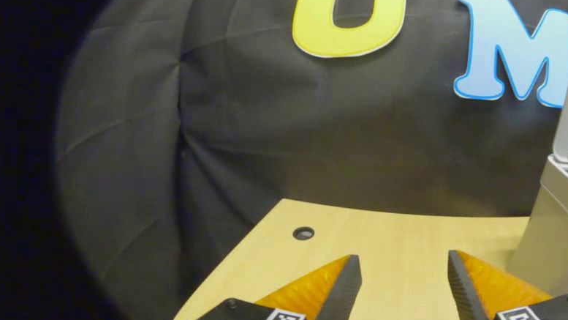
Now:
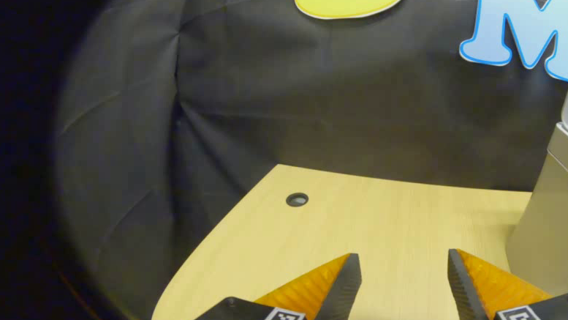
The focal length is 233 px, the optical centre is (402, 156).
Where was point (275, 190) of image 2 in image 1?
[282, 224]
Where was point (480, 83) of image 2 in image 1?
[475, 116]
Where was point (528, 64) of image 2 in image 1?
[521, 95]
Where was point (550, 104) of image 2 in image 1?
[543, 131]
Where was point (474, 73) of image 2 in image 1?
[469, 107]
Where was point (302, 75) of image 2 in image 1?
[303, 113]
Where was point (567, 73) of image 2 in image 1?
[559, 100]
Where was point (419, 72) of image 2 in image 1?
[415, 109]
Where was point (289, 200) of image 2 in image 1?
[295, 233]
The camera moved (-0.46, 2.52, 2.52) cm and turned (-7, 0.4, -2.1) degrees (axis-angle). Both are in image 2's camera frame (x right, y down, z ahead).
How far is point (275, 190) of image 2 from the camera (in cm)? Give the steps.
Same point in image 1: (282, 224)
Lens distortion: too large to triangulate
Depth ~ 53.4 cm
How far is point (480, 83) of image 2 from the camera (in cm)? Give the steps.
Same point in image 1: (475, 116)
Lens distortion: too large to triangulate
Depth ~ 49.1 cm
